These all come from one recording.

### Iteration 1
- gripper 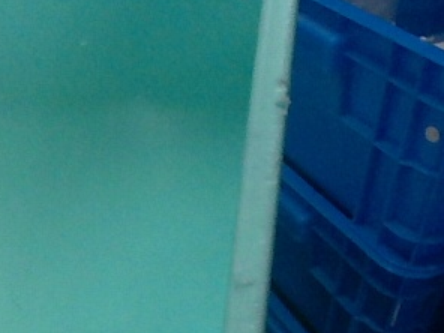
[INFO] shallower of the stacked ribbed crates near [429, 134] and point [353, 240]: The stacked ribbed crates near [429, 134].

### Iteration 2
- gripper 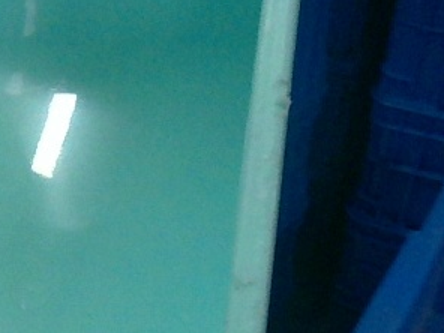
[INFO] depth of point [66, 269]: 161 millimetres.
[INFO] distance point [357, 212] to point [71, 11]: 591 millimetres.
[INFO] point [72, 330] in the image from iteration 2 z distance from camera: 154 millimetres.
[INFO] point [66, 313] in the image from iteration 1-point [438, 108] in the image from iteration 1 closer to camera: Point [66, 313] in the image from iteration 1.
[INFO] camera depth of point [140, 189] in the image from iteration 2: 167 millimetres.
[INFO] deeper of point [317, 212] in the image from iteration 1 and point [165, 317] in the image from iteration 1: Point [317, 212] in the image from iteration 1.
